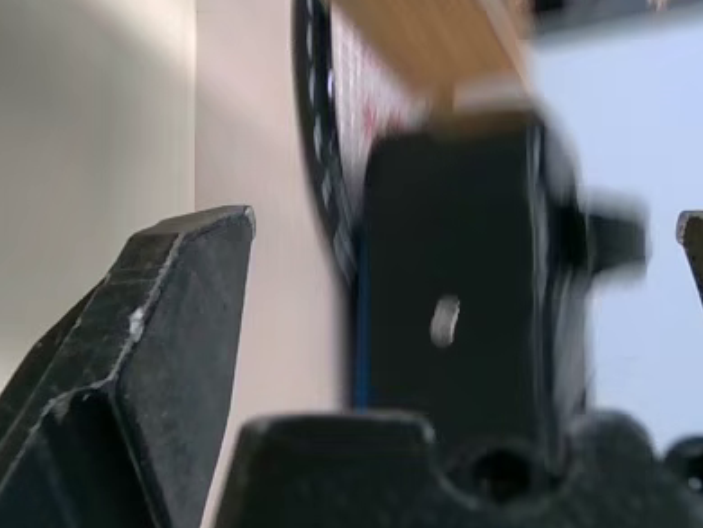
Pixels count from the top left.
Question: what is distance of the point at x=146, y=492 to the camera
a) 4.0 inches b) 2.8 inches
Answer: b)

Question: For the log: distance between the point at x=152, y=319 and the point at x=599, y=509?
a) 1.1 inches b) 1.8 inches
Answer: b)

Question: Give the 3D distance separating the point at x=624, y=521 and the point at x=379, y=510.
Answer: 0.7 inches

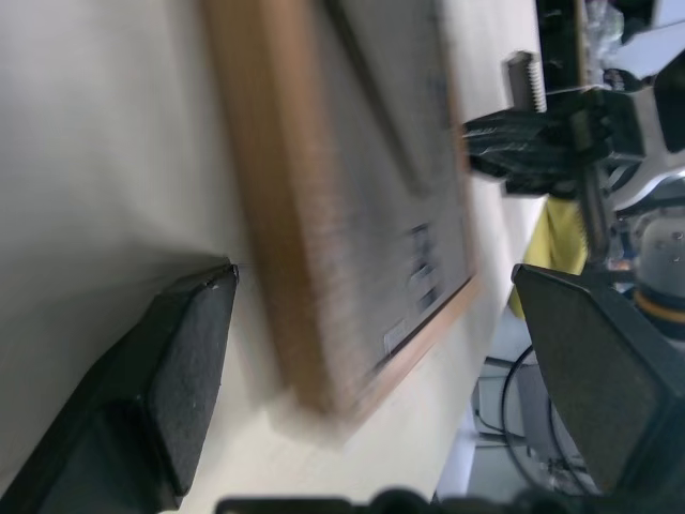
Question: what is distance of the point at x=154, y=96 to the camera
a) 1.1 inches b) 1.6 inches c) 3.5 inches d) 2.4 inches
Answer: c)

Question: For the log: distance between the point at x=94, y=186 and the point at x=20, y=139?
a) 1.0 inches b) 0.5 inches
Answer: b)

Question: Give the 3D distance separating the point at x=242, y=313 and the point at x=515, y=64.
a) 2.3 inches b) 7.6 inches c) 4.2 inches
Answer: b)

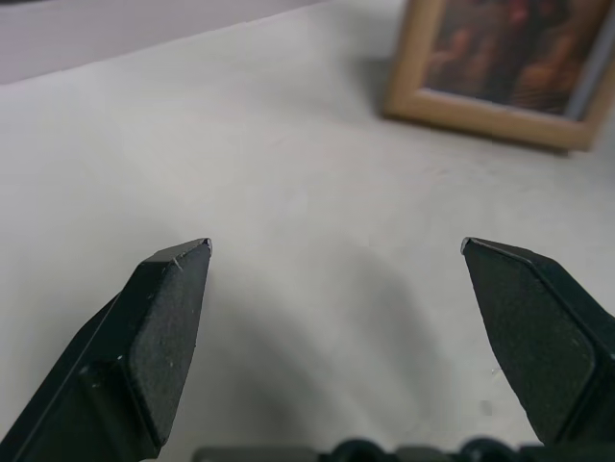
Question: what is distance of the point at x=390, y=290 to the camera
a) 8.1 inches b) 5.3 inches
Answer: b)

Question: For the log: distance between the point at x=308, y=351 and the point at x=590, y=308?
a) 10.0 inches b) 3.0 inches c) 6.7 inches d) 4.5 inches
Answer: b)

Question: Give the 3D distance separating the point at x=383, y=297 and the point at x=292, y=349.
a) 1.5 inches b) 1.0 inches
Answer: a)

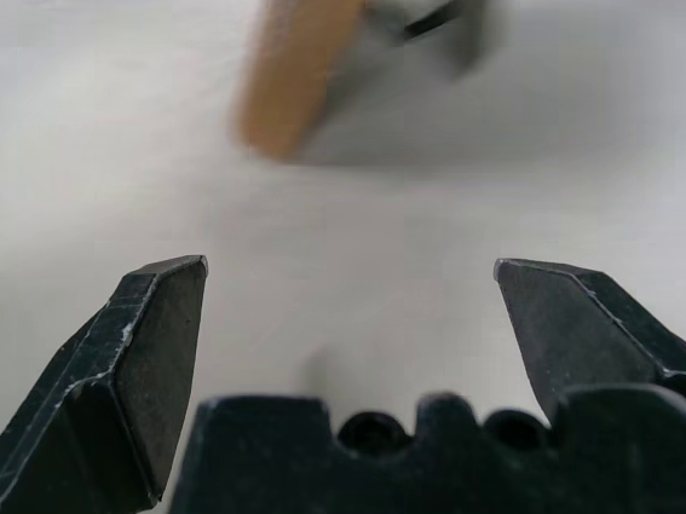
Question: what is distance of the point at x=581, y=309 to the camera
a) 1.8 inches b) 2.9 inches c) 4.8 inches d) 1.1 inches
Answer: b)

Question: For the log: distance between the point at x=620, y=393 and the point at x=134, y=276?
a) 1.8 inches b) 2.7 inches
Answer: b)

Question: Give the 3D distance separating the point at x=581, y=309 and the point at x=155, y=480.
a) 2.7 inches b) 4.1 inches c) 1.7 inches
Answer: a)

